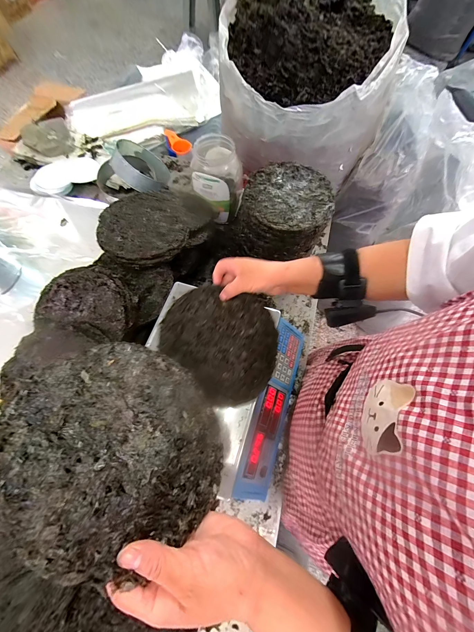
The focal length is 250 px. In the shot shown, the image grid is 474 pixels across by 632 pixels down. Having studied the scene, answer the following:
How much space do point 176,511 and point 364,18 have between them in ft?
4.06

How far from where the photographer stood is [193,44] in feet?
3.89

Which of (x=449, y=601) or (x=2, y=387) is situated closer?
(x=449, y=601)

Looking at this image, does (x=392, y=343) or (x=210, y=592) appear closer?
(x=210, y=592)

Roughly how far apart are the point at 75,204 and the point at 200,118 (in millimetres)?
774

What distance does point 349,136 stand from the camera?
2.276ft

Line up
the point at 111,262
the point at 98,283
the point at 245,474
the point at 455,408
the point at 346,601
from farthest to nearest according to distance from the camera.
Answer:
the point at 111,262
the point at 98,283
the point at 245,474
the point at 346,601
the point at 455,408

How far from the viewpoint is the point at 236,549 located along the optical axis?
7.83 inches

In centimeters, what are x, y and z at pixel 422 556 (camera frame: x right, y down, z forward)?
(11.0, 14.3, 14.8)

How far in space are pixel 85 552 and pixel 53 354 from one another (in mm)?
397

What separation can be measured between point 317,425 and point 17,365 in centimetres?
55.1

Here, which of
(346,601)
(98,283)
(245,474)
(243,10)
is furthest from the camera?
(243,10)

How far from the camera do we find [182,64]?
1.21 metres

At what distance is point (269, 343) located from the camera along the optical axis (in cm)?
40.3

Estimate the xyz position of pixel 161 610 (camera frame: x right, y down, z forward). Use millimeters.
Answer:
(-52, 202, 172)

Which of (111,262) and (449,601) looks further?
(111,262)

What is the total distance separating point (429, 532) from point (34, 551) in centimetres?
24.1

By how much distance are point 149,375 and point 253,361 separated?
6.70 inches

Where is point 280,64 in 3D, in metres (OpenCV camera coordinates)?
(0.110, -0.645, 0.641)

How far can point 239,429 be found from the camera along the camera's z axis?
0.42m

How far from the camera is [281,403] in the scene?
51.0 centimetres

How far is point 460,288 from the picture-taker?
268mm

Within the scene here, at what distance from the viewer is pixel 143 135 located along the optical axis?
1.10 m
